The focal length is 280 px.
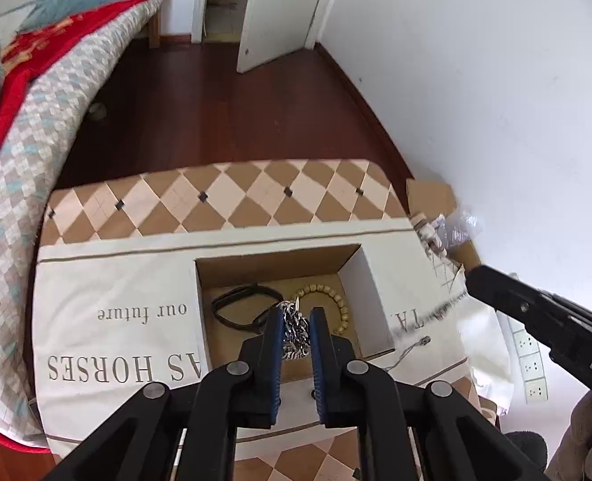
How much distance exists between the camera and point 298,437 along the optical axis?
0.237 metres

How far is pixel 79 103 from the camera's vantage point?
0.437 metres

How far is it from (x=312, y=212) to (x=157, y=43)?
1.946 meters

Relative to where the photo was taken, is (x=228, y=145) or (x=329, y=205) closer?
(x=329, y=205)

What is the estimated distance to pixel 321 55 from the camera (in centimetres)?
172.0

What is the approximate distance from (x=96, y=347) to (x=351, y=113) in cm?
152.6

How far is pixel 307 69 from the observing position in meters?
1.569

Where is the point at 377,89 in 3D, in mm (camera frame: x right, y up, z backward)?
(430, 794, -1237)

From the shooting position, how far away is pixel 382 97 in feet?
3.983

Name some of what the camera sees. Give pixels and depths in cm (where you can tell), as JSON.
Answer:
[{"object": "chunky silver chain", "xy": [295, 333]}, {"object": "blurred thin chain", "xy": [431, 315]}, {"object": "checkered table", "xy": [248, 195], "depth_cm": 37.5}, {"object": "white printed cloth", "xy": [114, 333], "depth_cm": 24.2}, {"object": "bed", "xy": [25, 163]}, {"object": "wooden bead bracelet", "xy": [337, 300]}]

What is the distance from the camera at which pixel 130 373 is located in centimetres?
22.7

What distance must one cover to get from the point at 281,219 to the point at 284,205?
25 mm

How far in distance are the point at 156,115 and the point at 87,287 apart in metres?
1.090

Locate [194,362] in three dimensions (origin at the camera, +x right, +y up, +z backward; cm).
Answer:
(-10.7, -12.8, -25.4)

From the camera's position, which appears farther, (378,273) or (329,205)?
(329,205)

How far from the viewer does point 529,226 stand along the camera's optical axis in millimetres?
598

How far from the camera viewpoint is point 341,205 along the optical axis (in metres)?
0.407
